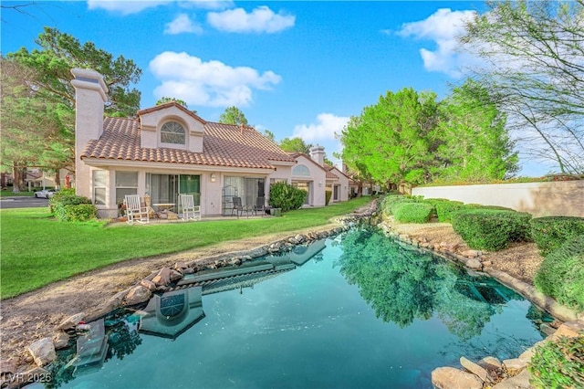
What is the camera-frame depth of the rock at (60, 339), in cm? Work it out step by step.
Opposite edges: (61, 331), (61, 349)
True size parallel to the image plane ≈ 25.1 cm
Size in the image = 349 - 331 = 18 px
Focal length ≈ 270 px
Distance from the camera = focal length × true size / size in the image = 270 × 25.1 / 18 = 376.5 cm
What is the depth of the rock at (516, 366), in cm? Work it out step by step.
Opposite edges: (502, 364), (527, 364)
True size parallel to the image plane ≈ 31.1 cm
Size in the image = 527 - 502 = 25 px
Distance from the camera = focal length × true size / size in the image = 270 × 31.1 / 25 = 335.9 cm
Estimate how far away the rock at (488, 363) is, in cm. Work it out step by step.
Opposite edges: (477, 362), (501, 362)
True size parallel to the image plane ≈ 32.1 cm
Size in the image = 501 - 477 = 24 px
Distance from the camera = focal length × true size / size in the image = 270 × 32.1 / 24 = 361.1 cm
